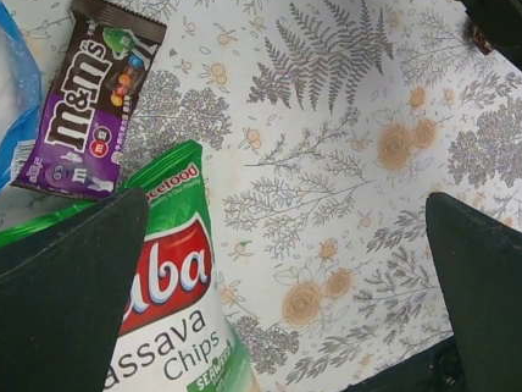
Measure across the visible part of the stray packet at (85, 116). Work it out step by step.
Real size ~ 12.8 cm
Opposite edges: (58, 193), (123, 9)
Size in pixels = sqrt((123 - 58)**2 + (193 - 9)**2) = 195 px
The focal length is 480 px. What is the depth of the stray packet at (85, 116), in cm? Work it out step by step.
Depth = focal length * real size / size in pixels = 480 * 12.8 / 195 = 31.5 cm
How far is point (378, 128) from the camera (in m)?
0.456
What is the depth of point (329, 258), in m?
0.446
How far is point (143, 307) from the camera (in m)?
0.280
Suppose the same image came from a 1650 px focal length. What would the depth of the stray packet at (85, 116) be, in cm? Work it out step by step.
Depth = focal length * real size / size in pixels = 1650 * 12.8 / 195 = 108.3 cm
